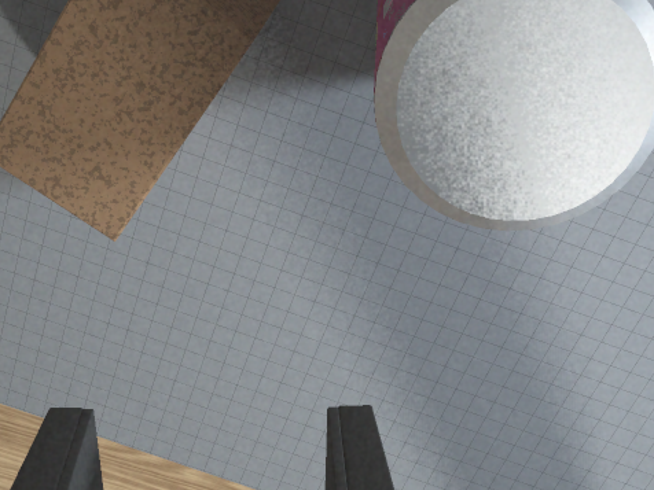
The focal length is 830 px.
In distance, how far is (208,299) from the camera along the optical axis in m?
0.327

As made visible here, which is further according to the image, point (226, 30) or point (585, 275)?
point (585, 275)

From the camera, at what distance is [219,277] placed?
1.058 feet

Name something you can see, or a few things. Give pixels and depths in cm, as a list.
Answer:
- can (513, 70): 14.6 cm
- box (129, 69): 21.9 cm

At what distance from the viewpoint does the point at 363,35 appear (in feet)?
0.911

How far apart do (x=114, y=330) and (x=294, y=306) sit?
76 millimetres

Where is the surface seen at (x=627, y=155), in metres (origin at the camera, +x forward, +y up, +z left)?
(0.152, 0.016, -0.054)

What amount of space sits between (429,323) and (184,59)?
0.155 meters

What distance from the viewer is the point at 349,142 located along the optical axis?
29.5cm

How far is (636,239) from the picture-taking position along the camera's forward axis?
0.305 meters

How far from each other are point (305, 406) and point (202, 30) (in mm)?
184

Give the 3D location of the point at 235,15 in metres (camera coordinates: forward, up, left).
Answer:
(0.218, 0.061, 0.024)

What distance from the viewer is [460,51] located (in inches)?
5.72

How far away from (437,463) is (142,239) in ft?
0.513

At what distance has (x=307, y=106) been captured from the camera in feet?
0.951

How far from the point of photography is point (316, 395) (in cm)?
34.4
